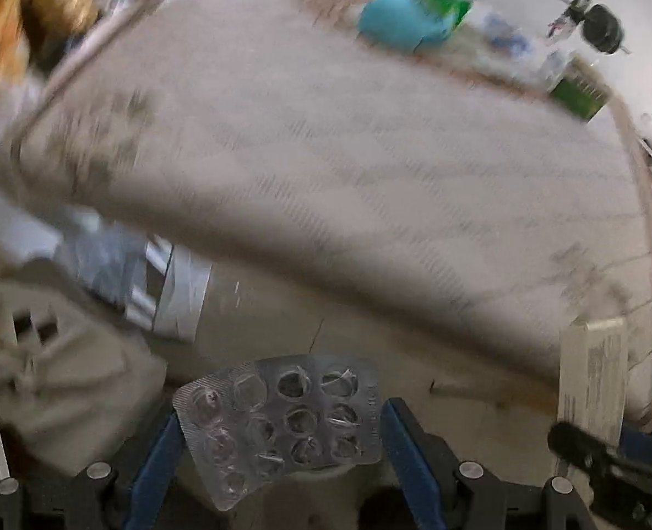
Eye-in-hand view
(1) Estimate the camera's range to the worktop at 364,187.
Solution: ~223 millimeters
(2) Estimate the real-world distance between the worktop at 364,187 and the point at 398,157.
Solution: ~42 millimeters
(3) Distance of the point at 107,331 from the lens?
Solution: ~435 millimeters
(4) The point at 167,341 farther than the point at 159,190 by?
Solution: ~694 millimeters
